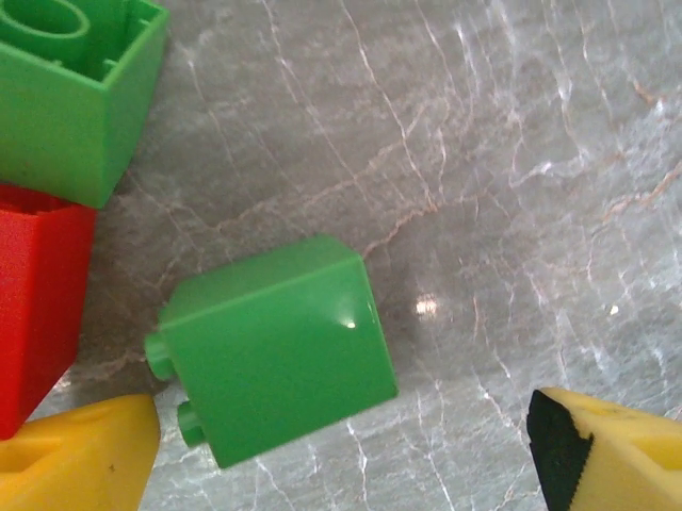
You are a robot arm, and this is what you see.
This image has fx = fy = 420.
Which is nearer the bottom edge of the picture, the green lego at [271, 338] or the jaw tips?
the jaw tips
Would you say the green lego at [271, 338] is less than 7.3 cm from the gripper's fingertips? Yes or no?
yes
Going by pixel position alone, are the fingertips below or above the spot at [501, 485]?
above
